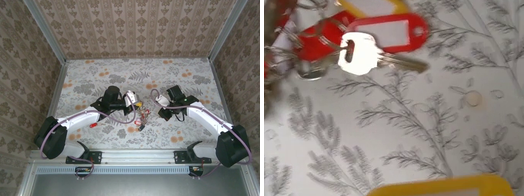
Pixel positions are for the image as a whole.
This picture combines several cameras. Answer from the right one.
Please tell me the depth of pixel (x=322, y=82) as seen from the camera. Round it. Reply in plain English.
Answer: 19 centimetres from the camera.
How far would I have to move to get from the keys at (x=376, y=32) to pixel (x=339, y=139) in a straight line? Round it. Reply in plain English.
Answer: approx 7 centimetres
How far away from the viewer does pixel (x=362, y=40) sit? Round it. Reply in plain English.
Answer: It's roughly 18 centimetres from the lens.
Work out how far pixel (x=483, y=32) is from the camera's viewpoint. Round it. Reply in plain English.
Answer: Roughly 18 centimetres from the viewpoint.
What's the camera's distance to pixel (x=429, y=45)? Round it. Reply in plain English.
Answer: I'd say 18 centimetres.
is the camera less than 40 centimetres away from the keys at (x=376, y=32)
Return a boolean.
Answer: True
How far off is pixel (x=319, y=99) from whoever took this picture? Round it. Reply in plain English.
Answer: Close to 19 centimetres.
